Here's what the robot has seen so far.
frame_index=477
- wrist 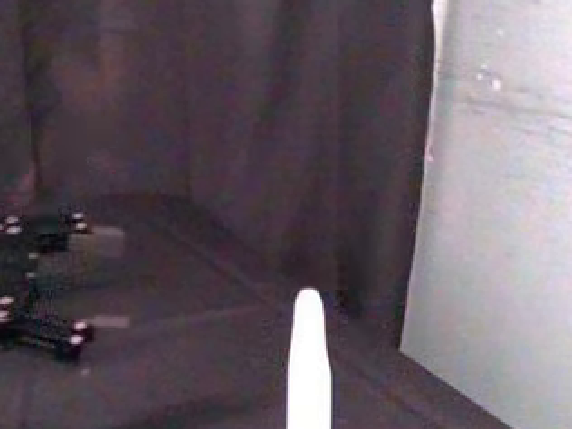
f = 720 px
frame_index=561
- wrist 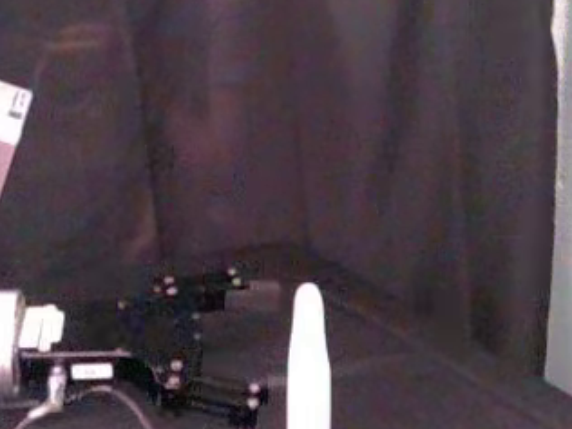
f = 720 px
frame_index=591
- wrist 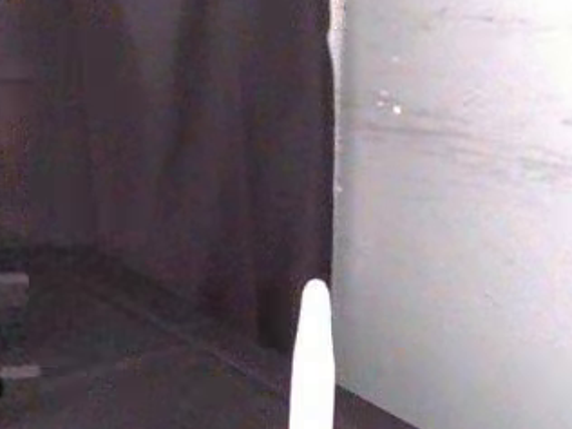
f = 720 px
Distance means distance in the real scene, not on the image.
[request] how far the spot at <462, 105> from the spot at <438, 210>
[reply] 128 millimetres.
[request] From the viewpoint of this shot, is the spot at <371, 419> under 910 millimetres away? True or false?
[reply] True.
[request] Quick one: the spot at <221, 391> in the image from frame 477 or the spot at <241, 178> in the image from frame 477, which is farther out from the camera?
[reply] The spot at <241, 178> in the image from frame 477.
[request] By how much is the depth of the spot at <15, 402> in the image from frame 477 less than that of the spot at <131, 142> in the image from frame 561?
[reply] 361 millimetres.
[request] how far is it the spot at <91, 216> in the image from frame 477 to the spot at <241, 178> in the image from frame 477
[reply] 211 millimetres.
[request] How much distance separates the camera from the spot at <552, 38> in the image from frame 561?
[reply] 865 millimetres.
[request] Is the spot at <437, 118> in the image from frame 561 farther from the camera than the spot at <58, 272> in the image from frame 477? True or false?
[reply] True.
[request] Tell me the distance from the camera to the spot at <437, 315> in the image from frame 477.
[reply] 996 millimetres.
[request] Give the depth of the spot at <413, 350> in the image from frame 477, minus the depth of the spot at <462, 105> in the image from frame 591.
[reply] 232 millimetres.
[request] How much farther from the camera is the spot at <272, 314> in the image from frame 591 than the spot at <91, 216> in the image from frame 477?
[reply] 128 millimetres.
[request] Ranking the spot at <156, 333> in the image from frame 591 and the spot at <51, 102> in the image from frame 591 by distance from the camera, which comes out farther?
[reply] The spot at <51, 102> in the image from frame 591.
